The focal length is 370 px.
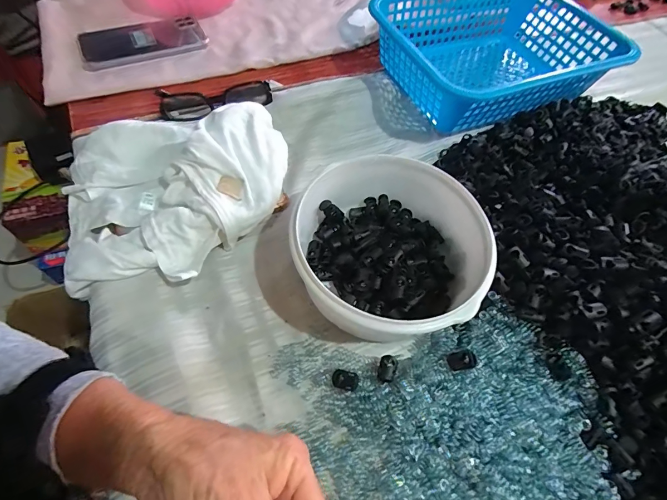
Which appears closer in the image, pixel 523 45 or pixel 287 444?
pixel 287 444

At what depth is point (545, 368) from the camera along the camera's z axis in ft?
0.964

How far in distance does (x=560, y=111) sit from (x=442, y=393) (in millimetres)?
371

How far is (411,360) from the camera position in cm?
32.0

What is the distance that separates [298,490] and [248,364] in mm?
123

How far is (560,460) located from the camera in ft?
0.871

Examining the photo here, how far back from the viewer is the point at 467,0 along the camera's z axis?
0.514m

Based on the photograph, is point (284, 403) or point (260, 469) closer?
point (260, 469)

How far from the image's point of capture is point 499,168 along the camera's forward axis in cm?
39.3

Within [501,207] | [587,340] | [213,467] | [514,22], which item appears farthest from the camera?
[514,22]

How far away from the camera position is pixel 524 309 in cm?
30.5

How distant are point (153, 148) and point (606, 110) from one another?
1.780 feet

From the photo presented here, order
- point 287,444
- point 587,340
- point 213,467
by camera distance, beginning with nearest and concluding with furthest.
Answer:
point 213,467
point 287,444
point 587,340

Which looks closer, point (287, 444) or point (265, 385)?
point (287, 444)

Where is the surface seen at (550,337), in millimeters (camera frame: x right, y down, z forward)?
(171, 68, 299)

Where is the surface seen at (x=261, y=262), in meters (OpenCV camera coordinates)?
(-0.070, 0.012, 0.355)

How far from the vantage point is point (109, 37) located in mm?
534

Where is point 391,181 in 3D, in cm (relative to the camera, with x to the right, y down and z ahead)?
(5.6, -6.7, 35.5)

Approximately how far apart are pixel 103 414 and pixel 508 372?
275mm

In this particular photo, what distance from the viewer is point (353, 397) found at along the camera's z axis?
295 mm

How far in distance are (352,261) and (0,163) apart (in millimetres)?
1345

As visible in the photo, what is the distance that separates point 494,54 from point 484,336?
47.8 centimetres

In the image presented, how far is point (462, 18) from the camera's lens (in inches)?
20.95
